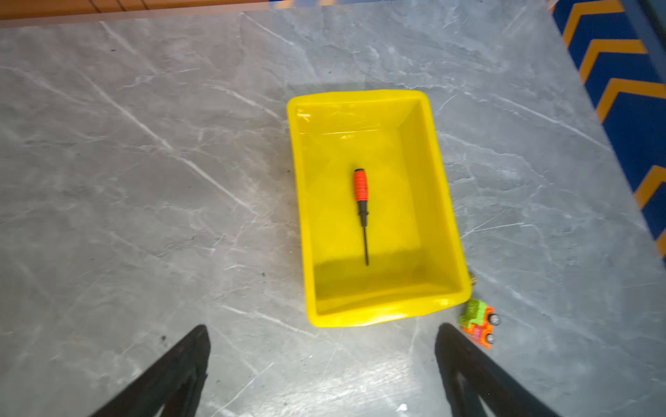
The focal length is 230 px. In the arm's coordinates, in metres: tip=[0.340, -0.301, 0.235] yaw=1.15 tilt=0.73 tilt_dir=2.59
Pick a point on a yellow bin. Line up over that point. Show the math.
Yellow bin: at (375, 319)
Going straight down, the gripper lands at: (307, 298)
Gap right in the image ≈ 0.069 m
Gap up in the image ≈ -0.020 m
Image right, in the arm's axes = (cos(yaw), sin(yaw)) = (cos(1.15), sin(1.15)) = (0.408, 0.913)
Image up, in the arm's axes = (-sin(yaw), cos(yaw)) = (-0.913, 0.408)
Move = gap right · image right + gap up · image up = 0.069 · (0.408, 0.913) + (-0.020) · (-0.913, 0.408) = (0.046, 0.055) m
Target = tip + move = (0.340, -0.301) + (0.046, 0.055) = (0.386, -0.246) m
Distance to move = √(0.046² + 0.055²) = 0.072 m
Lined up already (within 0.02 m)? 0.072 ≥ 0.02, so no
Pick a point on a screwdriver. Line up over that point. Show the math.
Screwdriver: at (361, 201)
Going straight down, the gripper lands at: (307, 298)
Gap right in the image ≈ 0.076 m
Gap up in the image ≈ 0.113 m
Image right, in the arm's axes = (cos(yaw), sin(yaw)) = (cos(1.15), sin(1.15)) = (0.408, 0.913)
Image up, in the arm's axes = (-sin(yaw), cos(yaw)) = (-0.913, 0.408)
Move = gap right · image right + gap up · image up = 0.076 · (0.408, 0.913) + 0.113 · (-0.913, 0.408) = (-0.072, 0.115) m
Target = tip + move = (0.340, -0.301) + (-0.072, 0.115) = (0.268, -0.186) m
Distance to move = √((-0.072)² + 0.115²) = 0.136 m
Lined up already (within 0.02 m)? 0.136 ≥ 0.02, so no
